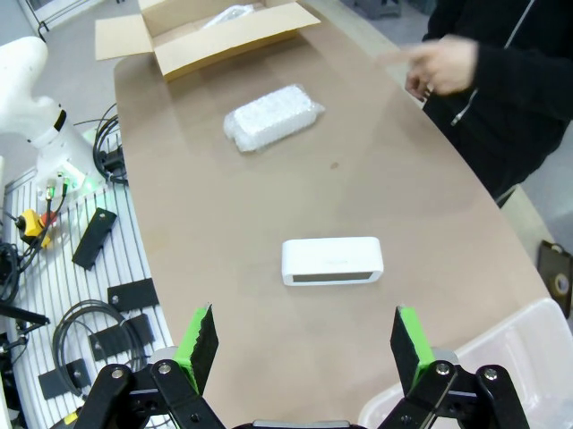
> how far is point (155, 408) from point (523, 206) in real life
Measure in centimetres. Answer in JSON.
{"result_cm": 198.4}
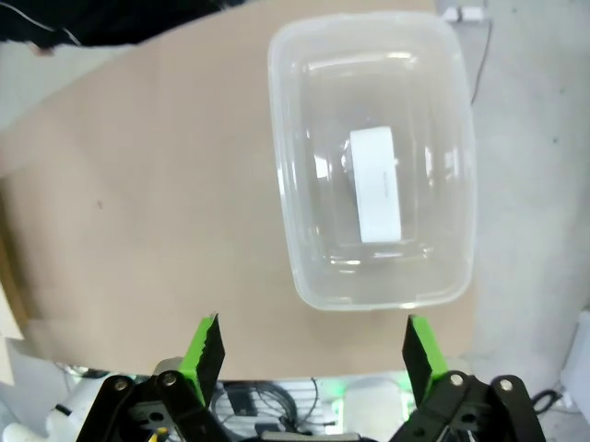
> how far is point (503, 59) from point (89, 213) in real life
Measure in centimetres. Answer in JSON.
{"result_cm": 154.8}
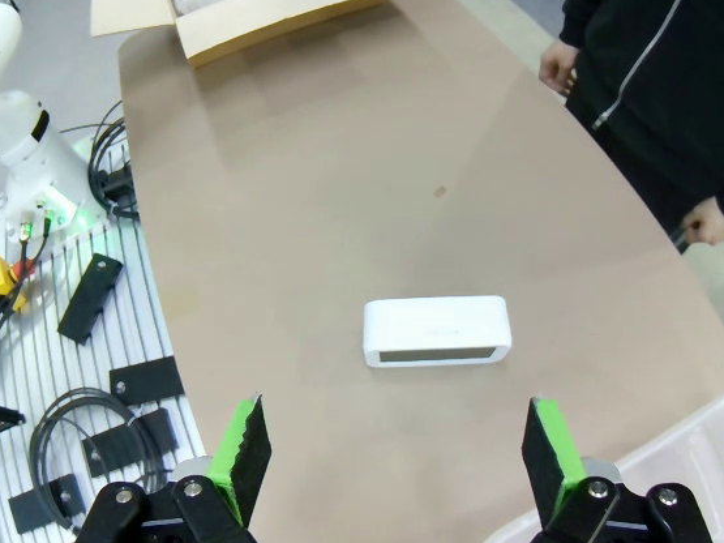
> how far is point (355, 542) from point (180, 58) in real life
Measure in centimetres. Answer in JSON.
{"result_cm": 76.0}
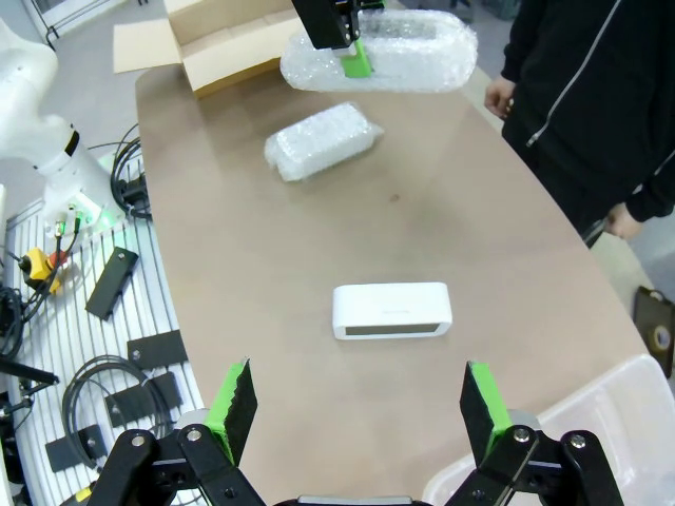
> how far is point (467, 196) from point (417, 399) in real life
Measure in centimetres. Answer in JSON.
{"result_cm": 31.1}
